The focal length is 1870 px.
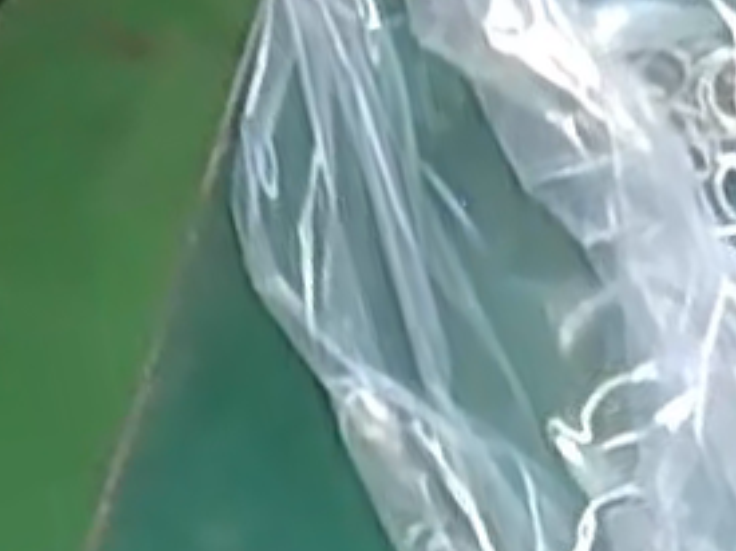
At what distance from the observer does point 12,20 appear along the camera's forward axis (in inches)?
59.52

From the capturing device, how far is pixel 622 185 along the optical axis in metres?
0.342

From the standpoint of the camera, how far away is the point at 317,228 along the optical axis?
391 mm

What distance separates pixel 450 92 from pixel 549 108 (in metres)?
0.069

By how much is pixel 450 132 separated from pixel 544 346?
51mm

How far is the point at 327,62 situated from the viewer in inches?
15.52

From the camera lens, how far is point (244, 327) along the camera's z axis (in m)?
0.423

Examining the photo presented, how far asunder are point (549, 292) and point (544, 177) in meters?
0.073

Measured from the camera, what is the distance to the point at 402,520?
1.198 ft

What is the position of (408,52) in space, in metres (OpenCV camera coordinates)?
(0.008, -0.048, 0.403)

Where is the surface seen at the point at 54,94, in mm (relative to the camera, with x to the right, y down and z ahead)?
(-244, -141, 1445)

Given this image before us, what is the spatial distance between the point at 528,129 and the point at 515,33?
18mm

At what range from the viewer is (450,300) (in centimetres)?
38.4

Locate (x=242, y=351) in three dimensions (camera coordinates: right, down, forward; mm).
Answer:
(-28, 17, 418)

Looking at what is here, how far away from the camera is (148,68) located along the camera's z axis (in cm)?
145.4

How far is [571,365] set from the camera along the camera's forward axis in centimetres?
41.4
